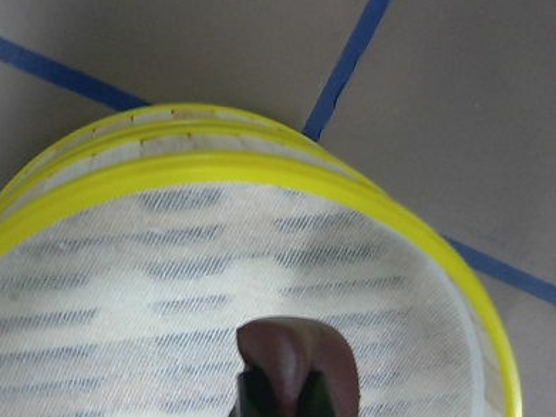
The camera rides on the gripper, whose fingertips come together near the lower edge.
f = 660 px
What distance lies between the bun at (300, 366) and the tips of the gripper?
0.018 meters.

